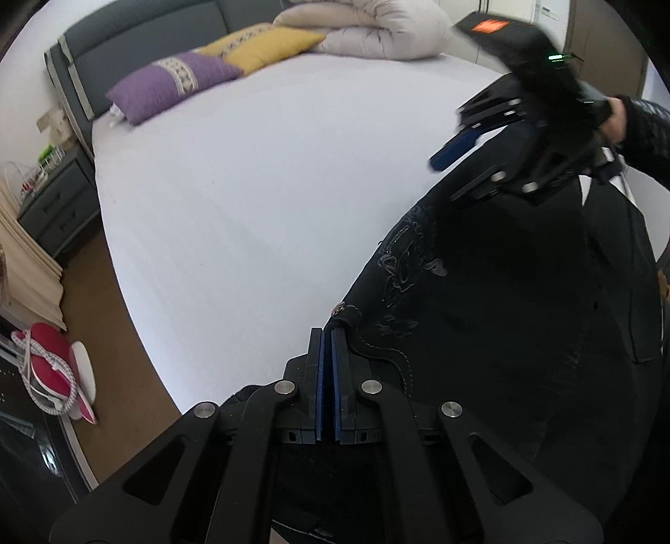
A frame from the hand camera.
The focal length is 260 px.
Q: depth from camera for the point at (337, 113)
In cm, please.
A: 42.5
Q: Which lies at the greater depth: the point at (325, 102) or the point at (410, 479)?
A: point at (325, 102)
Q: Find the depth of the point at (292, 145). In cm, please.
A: 35.7
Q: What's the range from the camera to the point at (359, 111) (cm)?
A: 43.2
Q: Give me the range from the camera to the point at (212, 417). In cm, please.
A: 6.2
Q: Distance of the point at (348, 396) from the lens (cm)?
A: 7.3
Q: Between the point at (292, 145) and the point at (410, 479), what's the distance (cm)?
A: 40.3
